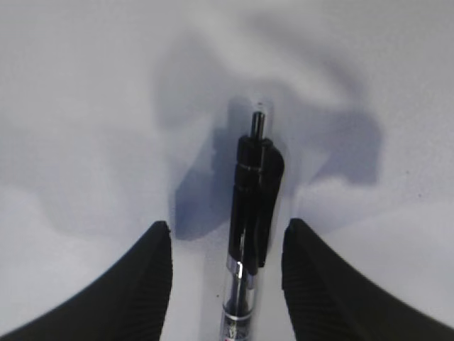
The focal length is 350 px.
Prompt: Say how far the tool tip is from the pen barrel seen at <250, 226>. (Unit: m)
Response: The pen barrel seen at <250, 226> is 0.009 metres away.

